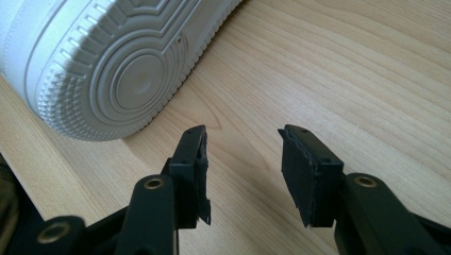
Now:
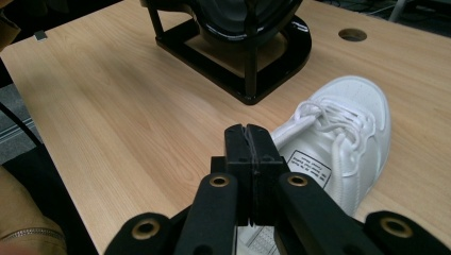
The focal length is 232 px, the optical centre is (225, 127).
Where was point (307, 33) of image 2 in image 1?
out of view
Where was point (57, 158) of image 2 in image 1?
out of view
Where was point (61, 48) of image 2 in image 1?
out of view
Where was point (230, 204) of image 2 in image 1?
on the gripper
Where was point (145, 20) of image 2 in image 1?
out of view
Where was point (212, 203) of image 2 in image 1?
on the gripper
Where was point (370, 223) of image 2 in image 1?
on the gripper
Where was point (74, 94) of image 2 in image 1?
out of view
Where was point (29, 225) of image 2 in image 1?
out of view
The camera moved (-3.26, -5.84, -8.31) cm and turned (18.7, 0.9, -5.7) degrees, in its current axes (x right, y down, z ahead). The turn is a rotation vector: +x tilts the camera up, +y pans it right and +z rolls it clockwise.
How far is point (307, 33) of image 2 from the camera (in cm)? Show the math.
Match in image 1: out of view, so can't triangulate
Depth ~ 41.6 cm
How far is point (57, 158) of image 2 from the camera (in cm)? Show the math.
Match in image 1: out of view, so can't triangulate
Depth ~ 30.6 cm
